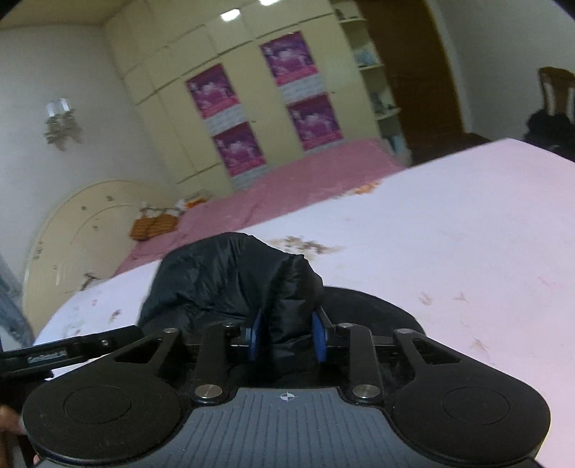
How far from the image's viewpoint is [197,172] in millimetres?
2510

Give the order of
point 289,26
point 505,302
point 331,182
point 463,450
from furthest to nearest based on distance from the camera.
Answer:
point 289,26 > point 331,182 > point 505,302 > point 463,450

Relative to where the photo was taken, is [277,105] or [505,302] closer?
[505,302]

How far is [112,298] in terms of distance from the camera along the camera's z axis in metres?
0.648

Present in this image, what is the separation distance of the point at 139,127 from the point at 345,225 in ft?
8.433

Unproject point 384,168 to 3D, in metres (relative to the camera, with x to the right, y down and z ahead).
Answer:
(0.500, -0.430, 1.295)

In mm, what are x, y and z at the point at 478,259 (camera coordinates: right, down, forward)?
(257, 11, 298)

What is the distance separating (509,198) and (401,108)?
2.742 m

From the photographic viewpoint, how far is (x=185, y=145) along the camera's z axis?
7.744ft

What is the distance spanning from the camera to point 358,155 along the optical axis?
160.5cm

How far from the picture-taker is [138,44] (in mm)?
1713

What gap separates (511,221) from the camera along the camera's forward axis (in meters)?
0.312

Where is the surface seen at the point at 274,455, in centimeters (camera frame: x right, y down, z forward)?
(-0.3, 4.1, 4.3)

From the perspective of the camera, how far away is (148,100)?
207.3cm

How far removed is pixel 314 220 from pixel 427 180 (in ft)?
0.873

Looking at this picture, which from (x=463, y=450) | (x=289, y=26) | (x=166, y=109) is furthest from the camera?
(x=166, y=109)

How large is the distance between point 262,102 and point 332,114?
64.4 cm

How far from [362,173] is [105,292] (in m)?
1.281

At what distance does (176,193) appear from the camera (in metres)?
2.544

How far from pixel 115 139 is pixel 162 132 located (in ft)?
1.823

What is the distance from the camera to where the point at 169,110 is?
2.154 meters

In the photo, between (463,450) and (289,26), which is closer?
(463,450)
